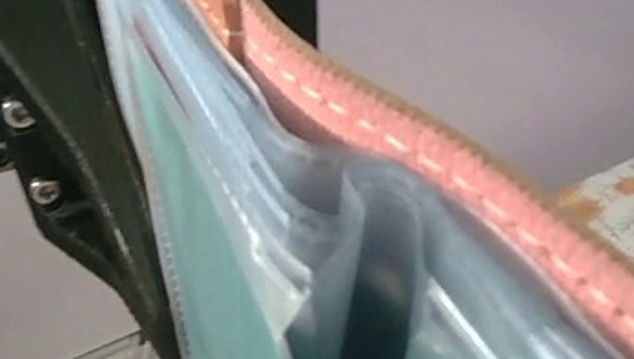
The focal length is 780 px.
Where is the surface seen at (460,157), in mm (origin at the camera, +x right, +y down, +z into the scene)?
(12, -2, 67)

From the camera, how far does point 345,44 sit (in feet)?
1.916

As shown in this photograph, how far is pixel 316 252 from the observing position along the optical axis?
73 mm

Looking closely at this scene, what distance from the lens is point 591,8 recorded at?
0.584 meters

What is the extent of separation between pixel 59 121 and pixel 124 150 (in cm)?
1.3

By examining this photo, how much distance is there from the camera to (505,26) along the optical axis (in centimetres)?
58.6

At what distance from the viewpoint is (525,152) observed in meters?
0.640

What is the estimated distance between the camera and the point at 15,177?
2.054 feet

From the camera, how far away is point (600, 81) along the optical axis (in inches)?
24.11

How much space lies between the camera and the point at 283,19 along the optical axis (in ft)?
0.626

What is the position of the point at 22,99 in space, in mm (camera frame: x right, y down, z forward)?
(-53, -14, 139)

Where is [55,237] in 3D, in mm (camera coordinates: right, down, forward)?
(-57, 13, 167)

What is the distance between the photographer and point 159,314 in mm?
122
